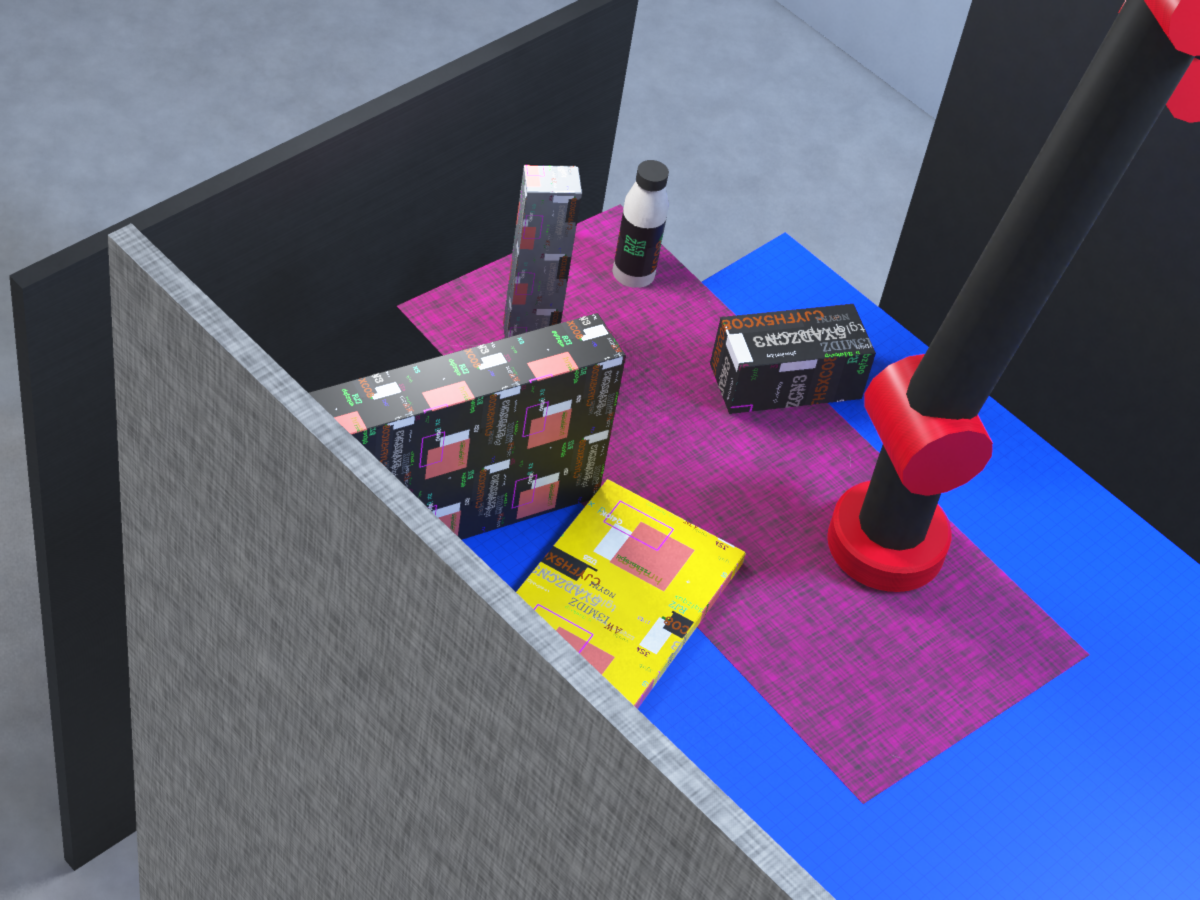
Input: Along the viewing direction, how far away is the box at (542, 248)?
A: 135 cm
B: 211 cm
C: 331 cm
D: 86 cm
Output: B: 211 cm
Input: what is distance of the book at (630, 586) to the camera
A: 144 cm
B: 285 cm
C: 402 cm
D: 202 cm
Output: D: 202 cm
Input: How far back from the lens is point (562, 634)?
A: 95 cm
B: 198 cm
Output: B: 198 cm
Input: In this picture, how far from the camera is point (689, 629)?
A: 111 cm
B: 200 cm
Output: B: 200 cm
Input: What distance is point (593, 544) from the camera at?
A: 205 cm
B: 62 cm
C: 34 cm
D: 113 cm
Output: A: 205 cm
Input: Where along the depth axis is point (548, 575), counting from the camera?
A: 360 cm
B: 202 cm
Output: B: 202 cm
